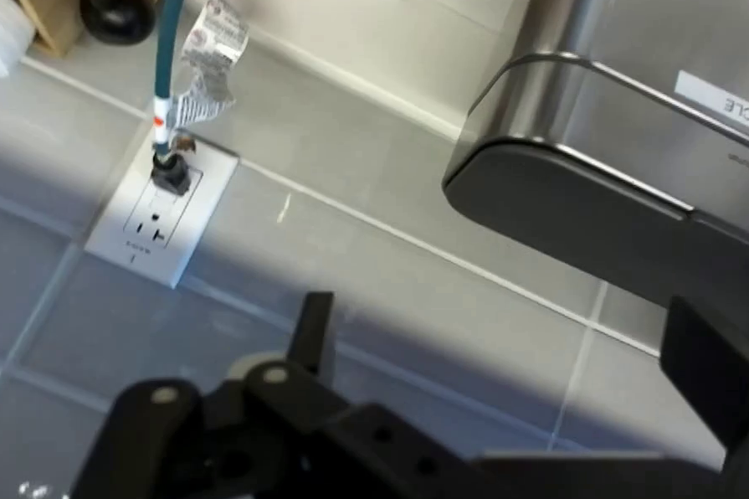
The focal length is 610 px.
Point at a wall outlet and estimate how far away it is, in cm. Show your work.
Location: (148, 229)
Opposite edges: (120, 183), (205, 226)
Size in the image = sqrt((205 - 120)**2 + (226 - 183)**2) = 95 px
Physical size ~ 6.9 cm
Distance from the camera = focal length * physical size / size in the image = 610 * 6.9 / 95 = 44.3 cm
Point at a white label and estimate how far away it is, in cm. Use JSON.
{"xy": [695, 89], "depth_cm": 29.2}
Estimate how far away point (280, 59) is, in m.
0.511
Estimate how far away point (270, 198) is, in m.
0.489
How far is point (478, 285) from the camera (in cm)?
51.7
